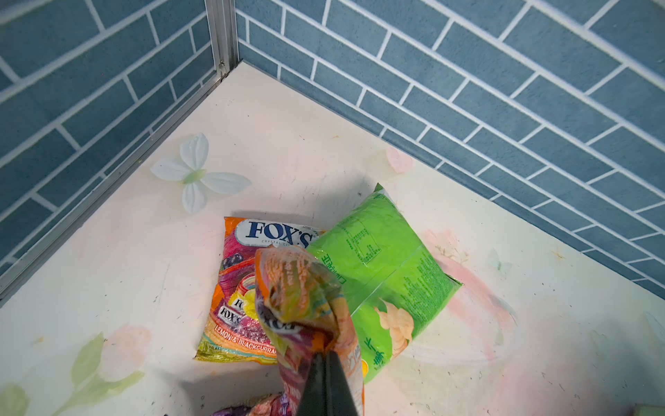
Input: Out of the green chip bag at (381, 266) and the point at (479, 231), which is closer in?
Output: The green chip bag at (381, 266).
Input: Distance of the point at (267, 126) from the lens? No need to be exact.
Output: 0.37 meters.
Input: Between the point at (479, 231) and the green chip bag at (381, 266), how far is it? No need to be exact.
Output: 0.27 meters.
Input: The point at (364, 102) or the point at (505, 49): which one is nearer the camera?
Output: The point at (505, 49).
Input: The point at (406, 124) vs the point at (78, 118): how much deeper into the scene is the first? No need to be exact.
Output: 0.14 meters.
